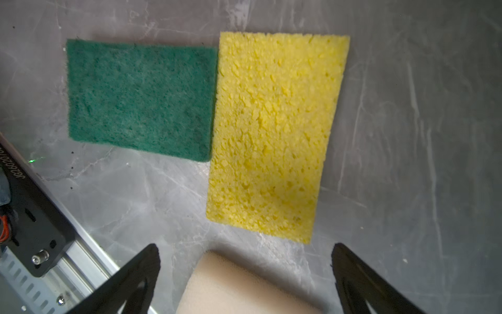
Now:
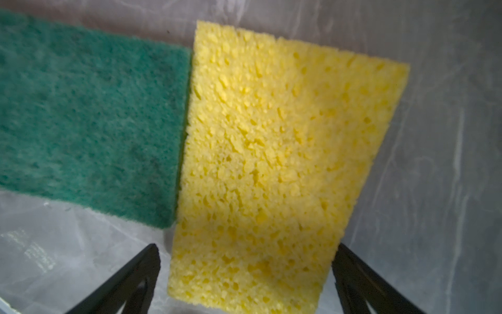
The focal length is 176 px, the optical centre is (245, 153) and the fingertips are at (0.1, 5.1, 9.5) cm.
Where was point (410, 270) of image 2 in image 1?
[395, 198]
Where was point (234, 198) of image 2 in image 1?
[247, 138]
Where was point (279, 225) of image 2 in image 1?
[278, 155]
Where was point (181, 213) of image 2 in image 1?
[214, 152]
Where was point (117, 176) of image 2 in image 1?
[176, 128]
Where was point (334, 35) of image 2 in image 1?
[305, 28]
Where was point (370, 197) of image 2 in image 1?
[350, 138]
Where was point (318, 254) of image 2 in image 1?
[309, 176]
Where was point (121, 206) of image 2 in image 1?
[178, 148]
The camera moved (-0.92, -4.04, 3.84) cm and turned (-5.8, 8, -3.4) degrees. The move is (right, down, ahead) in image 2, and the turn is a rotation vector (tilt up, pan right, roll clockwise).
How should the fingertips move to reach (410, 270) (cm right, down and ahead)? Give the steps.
Same point in image 1: (395, 198)
Lens distortion: small
Without the rotation = (395, 198) rotated by (5.8, -8, 3.4) degrees = (352, 183)
Parallax in y = 183 - 270 = -87 px
Pixels from centre = 183 - 153 = 30 px
Depth = (focal length * move down - pixels from centre * move ahead) / parallax = (176 * (-4.04) - 30 * 3.84) / (-87) = (-711.04 - 115.2) / (-87) = -826.24 / (-87) = 9.5 cm
Right of the camera ≈ 8.9 cm
Down from the camera ≈ 5.9 cm
From the fingertips = (right, down, depth) - fingertips = (8.9, 5.9, 9.5) - (0.1, 5.1, 9.5) = (8.8, 0.8, 0.0) cm
Between the fingers? no
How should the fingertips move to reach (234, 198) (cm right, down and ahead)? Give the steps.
Same point in image 1: (247, 138)
Lens distortion: small
Without the rotation = (247, 138) rotated by (5.8, -8, 3.4) degrees = (224, 119)
Parallax in y = 119 - 198 = -79 px
Pixels from centre = 119 - 153 = -34 px
Depth = (focal length * move down - pixels from centre * move ahead) / parallax = (176 * (-4.04) - (-34) * 3.84) / (-79) = (-711.04 - (-130.56)) / (-79) = -580.48 / (-79) = 7.3 cm
Right of the camera ≈ -0.5 cm
Down from the camera ≈ 1.7 cm
From the fingertips = (right, down, depth) - fingertips = (-0.5, 1.7, 7.3) - (0.1, 5.1, 9.5) = (-0.6, -3.4, -2.2) cm
Between the fingers? no
